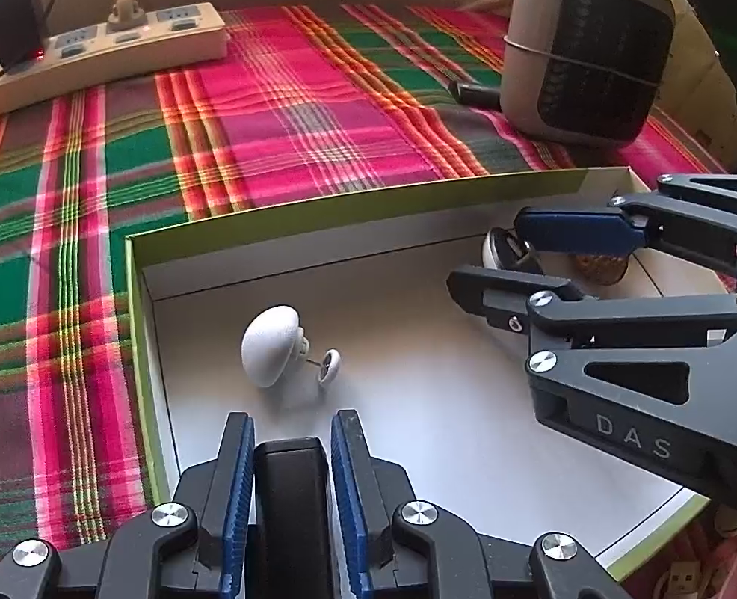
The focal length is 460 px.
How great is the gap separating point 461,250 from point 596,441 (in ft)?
0.383

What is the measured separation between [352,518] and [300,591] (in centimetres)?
3.0

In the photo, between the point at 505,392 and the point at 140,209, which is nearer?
the point at 505,392

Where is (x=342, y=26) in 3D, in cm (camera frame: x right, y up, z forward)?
(-1.4, 24.3, 36.2)

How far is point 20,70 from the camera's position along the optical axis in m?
0.224

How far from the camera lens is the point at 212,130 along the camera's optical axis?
231mm

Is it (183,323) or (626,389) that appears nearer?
(626,389)

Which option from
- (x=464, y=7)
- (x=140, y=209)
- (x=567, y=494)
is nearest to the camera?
(x=567, y=494)

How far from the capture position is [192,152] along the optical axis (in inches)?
8.53

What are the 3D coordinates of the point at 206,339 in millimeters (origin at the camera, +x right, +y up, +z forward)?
(-56, -14, 154)

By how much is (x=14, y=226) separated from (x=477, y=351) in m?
0.217

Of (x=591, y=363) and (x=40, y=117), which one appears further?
(x=40, y=117)

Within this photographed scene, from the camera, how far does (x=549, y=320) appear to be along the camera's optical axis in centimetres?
12.0

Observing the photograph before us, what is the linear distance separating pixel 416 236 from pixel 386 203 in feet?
0.088

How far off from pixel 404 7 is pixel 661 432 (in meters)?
0.486

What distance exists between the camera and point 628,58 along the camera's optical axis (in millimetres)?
227

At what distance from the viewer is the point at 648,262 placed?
21.5 centimetres

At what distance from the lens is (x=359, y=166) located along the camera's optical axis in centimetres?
22.8

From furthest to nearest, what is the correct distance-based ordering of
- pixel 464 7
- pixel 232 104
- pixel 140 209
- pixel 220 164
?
pixel 464 7, pixel 232 104, pixel 220 164, pixel 140 209

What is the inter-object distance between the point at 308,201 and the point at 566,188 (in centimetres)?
12.9

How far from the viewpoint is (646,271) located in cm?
21.8

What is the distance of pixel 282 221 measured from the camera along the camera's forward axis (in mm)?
156

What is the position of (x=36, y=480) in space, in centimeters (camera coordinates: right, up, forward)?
(-10.6, -6.0, 11.3)
